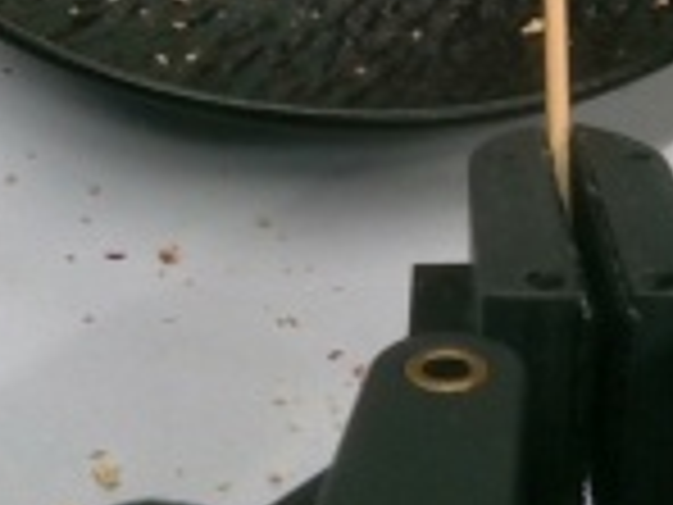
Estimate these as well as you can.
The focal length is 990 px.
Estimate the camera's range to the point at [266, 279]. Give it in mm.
172 millimeters.
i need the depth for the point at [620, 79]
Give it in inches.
6.7 inches.
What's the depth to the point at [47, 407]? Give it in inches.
6.3 inches.
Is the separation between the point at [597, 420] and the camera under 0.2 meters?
Yep.
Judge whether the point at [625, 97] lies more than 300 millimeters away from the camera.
Nope.
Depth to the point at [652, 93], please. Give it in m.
0.199 meters.
